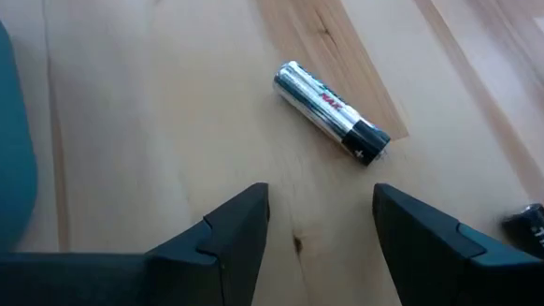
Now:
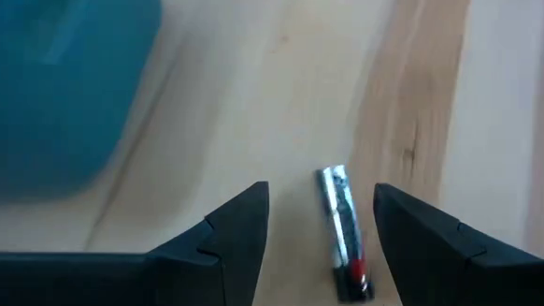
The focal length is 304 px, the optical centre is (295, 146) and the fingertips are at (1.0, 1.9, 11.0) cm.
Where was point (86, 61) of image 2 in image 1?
out of view
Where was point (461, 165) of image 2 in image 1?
[365, 18]
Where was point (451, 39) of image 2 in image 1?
out of view
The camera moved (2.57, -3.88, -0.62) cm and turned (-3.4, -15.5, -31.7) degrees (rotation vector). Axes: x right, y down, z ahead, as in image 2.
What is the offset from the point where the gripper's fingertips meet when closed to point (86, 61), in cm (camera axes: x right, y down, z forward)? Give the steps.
Match in image 1: out of view, so can't triangulate
Depth ≈ 10.0 cm
Right of the camera = (x - centre x) × depth / focal length = (86 - 295) × 10.0 / 304 = -6.9 cm
Down from the camera = (y - centre y) × depth / focal length = (61 - 146) × 10.0 / 304 = -2.8 cm
From the fingertips = (right, down, depth) - fingertips = (-6.9, -2.8, 10.0) - (1.0, 1.9, 11.0) = (-7.9, -4.7, -1.0) cm
Between the fingers? no
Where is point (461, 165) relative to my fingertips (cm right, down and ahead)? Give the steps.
Match in image 1: (365, 18)
Lens distortion: small
Corrected for the turn = (365, 18) rotated by (3.4, 15.5, 31.7) degrees = (534, 68)
Disparity in y = 68 - 165 = -97 px
Pixels from centre = 68 - 146 = -78 px
Depth = (focal length × move down - pixels from centre × move ahead) / disparity = (304 × (-3.88) - (-78) × (-0.62)) / (-97) = (-1179.52 - 48.36) / (-97) = -1227.88 / (-97) = 12.7 cm
Right of the camera = (x - centre x) × depth / focal length = (461 - 295) × 12.7 / 304 = 6.9 cm
Down from the camera = (y - centre y) × depth / focal length = (165 - 146) × 12.7 / 304 = 0.8 cm
From the fingertips = (right, down, depth) - fingertips = (6.9, 0.8, 12.7) - (1.0, 1.9, 11.0) = (5.9, -1.1, 1.7) cm
Between the fingers? no
